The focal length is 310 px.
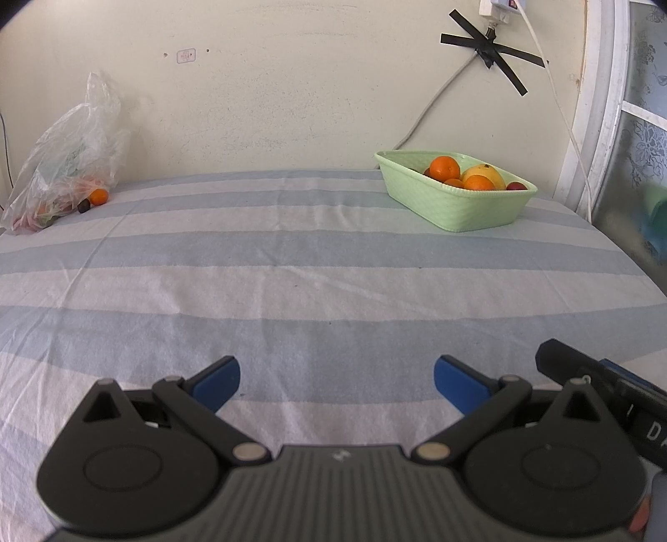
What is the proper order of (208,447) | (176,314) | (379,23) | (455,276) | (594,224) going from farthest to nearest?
(594,224) > (379,23) > (455,276) > (176,314) > (208,447)

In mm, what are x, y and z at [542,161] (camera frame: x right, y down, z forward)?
(423, -263, 513)

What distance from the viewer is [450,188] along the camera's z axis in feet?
0.881

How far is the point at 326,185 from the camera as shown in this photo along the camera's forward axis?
1.344 ft

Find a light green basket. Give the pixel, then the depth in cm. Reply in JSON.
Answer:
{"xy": [459, 204], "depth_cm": 28.1}

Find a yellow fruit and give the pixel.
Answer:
[486, 171]

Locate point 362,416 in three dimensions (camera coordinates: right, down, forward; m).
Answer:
(0.011, 0.068, 0.153)

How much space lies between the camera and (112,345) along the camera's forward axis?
17.2 cm

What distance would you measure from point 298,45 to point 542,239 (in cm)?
44.3

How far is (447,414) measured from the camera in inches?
6.08

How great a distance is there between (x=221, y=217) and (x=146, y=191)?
20.5 centimetres

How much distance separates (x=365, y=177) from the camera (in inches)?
17.63

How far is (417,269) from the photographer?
0.833ft

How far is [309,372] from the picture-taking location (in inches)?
6.81

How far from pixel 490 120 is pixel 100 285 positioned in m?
0.627

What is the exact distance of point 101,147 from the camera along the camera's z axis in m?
0.358

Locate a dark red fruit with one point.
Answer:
[517,186]

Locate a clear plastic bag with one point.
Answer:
(63, 167)

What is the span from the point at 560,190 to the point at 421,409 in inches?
25.50

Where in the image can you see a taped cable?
(488, 46)

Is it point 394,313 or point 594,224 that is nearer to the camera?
point 394,313

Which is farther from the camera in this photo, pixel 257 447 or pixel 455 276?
pixel 455 276
